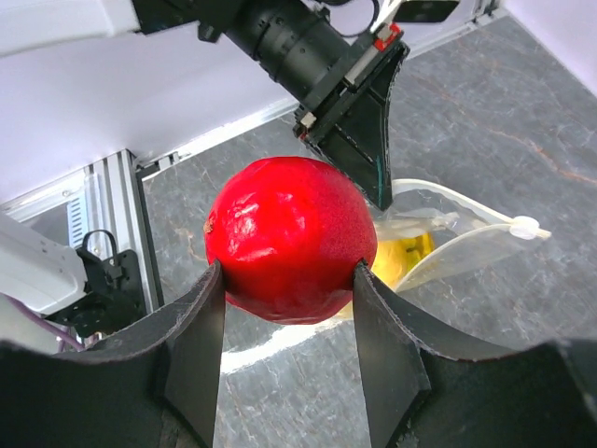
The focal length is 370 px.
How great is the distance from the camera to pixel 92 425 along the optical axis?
0.05 metres

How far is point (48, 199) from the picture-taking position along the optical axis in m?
0.67

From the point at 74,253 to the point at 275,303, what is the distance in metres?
0.38

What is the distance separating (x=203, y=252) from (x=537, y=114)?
21.31 inches

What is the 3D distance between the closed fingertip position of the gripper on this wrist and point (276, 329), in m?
0.36

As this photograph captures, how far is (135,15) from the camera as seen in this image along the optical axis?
0.22m

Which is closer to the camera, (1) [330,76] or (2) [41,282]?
(1) [330,76]

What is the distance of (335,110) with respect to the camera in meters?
0.26

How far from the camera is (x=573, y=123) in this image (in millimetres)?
516

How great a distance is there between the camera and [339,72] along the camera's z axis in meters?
0.25

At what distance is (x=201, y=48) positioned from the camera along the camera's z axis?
22.41 inches

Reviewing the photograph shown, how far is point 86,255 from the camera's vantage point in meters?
0.45

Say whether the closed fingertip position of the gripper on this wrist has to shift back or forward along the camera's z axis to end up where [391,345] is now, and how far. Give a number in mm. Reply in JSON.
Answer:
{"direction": "back", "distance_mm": 58}

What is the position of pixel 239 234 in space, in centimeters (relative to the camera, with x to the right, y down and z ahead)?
(-2.2, 0.4, 13.7)

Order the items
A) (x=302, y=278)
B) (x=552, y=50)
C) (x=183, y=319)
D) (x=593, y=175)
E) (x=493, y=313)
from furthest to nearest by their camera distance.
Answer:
1. (x=552, y=50)
2. (x=593, y=175)
3. (x=493, y=313)
4. (x=302, y=278)
5. (x=183, y=319)

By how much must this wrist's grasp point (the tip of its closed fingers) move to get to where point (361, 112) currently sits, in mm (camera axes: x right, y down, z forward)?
(50, -105, 124)

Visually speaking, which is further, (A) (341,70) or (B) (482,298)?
(B) (482,298)

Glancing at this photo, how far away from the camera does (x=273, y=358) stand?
1.558ft

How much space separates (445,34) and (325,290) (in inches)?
26.32

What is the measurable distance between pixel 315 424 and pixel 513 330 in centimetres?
26.0

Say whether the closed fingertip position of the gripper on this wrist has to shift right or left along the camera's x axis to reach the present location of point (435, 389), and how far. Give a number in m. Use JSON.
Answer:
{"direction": "right", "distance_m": 0.026}

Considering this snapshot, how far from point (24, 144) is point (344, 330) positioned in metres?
0.60

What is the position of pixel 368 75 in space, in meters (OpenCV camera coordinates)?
(0.051, -0.105, 0.255)

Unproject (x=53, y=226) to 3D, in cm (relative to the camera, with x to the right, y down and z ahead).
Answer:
(-43.7, 0.3, 64.9)

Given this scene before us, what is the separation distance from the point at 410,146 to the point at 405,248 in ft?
0.72

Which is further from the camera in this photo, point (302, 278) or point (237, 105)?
point (237, 105)

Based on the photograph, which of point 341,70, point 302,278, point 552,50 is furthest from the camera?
point 552,50
